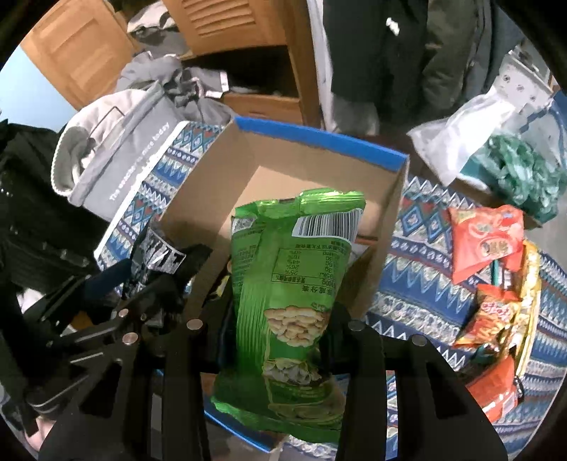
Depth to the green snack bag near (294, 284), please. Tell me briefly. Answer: The camera sees the green snack bag near (294, 284) at a depth of 3.0 in.
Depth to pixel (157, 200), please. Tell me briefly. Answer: The camera sees pixel (157, 200) at a depth of 15.9 in.
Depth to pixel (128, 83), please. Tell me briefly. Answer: The camera sees pixel (128, 83) at a depth of 19.6 in.
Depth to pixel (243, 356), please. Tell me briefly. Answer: The camera sees pixel (243, 356) at a depth of 2.9 in.
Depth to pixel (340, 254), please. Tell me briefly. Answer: The camera sees pixel (340, 254) at a depth of 3.4 in.
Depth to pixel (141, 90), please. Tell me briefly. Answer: The camera sees pixel (141, 90) at a depth of 15.5 in.
